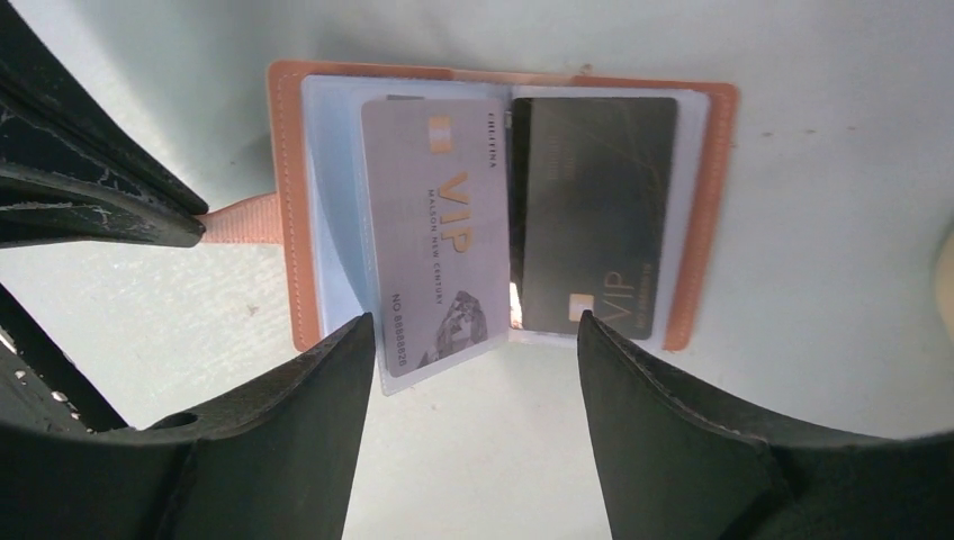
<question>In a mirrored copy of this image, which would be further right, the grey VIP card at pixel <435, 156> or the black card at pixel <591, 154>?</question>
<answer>The grey VIP card.</answer>
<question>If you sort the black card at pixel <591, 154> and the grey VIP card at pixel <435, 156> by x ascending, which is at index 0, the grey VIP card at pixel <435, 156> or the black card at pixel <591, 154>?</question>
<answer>The grey VIP card.</answer>
